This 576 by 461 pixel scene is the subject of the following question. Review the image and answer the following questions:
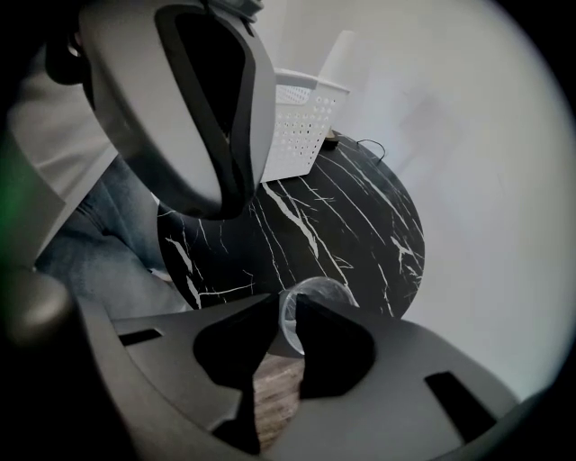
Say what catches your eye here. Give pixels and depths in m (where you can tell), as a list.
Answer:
- clear glass cup [320,290]
- round black marble table [360,216]: 0.311 m

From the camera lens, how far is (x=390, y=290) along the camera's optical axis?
232mm

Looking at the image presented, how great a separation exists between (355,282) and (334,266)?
0.169 feet

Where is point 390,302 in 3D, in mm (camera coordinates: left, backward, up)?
(-204, -219, -147)

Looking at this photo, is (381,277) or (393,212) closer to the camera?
(381,277)

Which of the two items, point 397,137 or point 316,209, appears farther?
point 397,137

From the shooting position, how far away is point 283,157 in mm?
265

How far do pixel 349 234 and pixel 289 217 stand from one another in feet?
0.44

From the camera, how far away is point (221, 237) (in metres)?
0.23

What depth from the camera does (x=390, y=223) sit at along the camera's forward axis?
0.32 meters

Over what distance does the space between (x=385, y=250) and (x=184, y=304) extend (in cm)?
40.8

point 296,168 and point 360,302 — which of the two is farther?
point 296,168

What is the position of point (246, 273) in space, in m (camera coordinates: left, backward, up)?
(0.069, -0.208, -0.071)

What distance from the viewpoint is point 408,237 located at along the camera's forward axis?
0.31 meters

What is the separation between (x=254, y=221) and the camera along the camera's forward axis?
25.4 cm

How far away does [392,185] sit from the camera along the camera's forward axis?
422 mm

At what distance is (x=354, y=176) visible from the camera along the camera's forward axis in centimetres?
38.7

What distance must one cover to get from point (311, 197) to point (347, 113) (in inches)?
23.69
